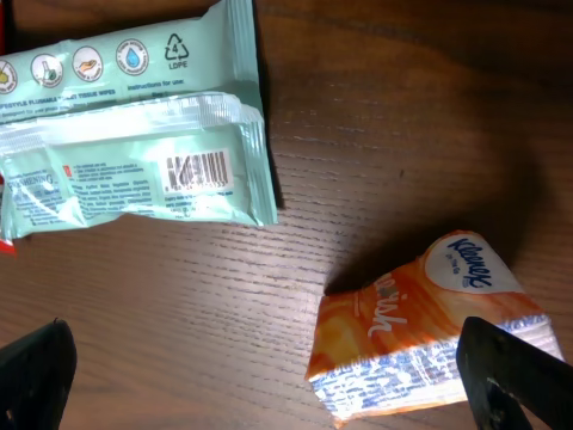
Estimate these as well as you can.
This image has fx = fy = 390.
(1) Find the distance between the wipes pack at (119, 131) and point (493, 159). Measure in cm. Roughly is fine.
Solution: Around 14cm, point to point.
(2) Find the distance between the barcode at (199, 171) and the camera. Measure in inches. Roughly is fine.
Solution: It's 6in away.
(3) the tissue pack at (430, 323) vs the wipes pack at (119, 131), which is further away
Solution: The wipes pack is the farther one.
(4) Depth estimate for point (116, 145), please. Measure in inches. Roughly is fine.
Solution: Maybe 6in.
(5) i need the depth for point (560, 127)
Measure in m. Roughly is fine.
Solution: Its depth is about 0.14m.
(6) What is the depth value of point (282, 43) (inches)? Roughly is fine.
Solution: The depth is 6in.
